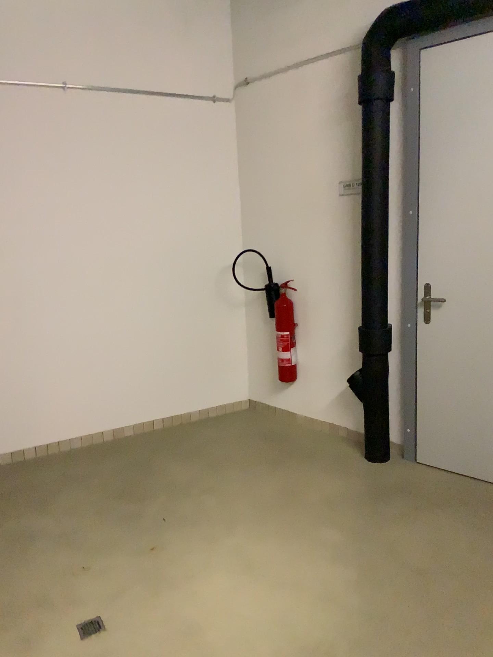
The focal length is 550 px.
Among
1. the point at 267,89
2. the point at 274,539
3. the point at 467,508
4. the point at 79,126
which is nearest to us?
the point at 274,539

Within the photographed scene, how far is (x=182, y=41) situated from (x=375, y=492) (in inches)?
126

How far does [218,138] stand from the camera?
13.2 feet

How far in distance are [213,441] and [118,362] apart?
0.87 metres

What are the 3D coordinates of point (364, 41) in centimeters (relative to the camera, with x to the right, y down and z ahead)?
(65, -153, 298)

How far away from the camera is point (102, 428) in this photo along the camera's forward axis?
12.7 ft

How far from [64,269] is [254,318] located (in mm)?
1460

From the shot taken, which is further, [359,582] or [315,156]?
[315,156]

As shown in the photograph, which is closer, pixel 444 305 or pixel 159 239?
pixel 444 305

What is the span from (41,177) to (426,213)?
2345mm

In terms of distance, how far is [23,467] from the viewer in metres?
3.46

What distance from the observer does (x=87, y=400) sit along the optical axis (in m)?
3.79

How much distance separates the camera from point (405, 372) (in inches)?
128

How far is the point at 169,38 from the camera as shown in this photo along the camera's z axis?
3.72 metres

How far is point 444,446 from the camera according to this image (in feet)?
10.3

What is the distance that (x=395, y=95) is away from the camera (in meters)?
2.91

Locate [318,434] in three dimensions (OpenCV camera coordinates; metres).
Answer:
(0.51, 0.78, 3.78)

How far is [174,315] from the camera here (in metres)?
4.03

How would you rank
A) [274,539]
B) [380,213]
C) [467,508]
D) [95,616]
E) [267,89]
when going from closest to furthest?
1. [95,616]
2. [274,539]
3. [467,508]
4. [380,213]
5. [267,89]

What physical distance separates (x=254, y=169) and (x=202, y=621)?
2.95 meters

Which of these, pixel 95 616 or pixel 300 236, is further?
pixel 300 236

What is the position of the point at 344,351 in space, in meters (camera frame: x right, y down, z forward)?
(0.66, 0.20, 3.66)

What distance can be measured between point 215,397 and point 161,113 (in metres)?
2.14
